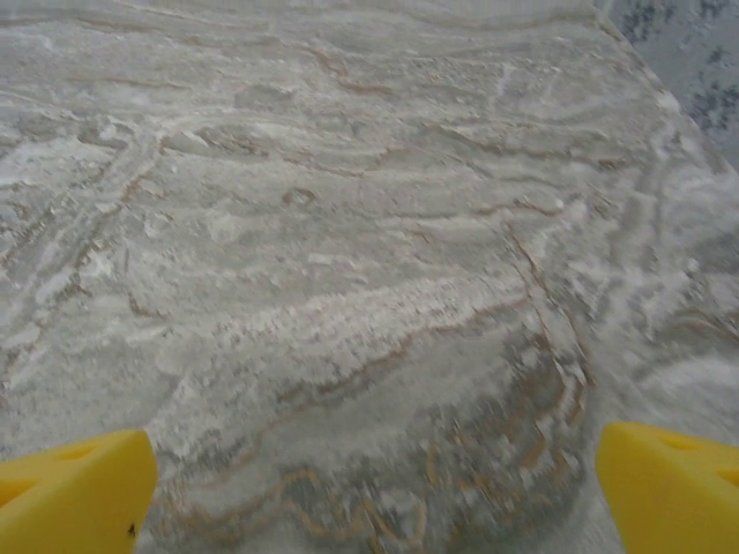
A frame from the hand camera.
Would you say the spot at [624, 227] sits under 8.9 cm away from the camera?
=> no
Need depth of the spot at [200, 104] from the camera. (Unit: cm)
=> roughly 23.9 cm
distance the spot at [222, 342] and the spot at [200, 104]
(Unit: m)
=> roughly 0.142 m
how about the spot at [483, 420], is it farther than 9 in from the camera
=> no
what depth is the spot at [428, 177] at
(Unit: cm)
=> roughly 22.0 cm
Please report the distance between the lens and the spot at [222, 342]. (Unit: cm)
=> roughly 16.5 cm
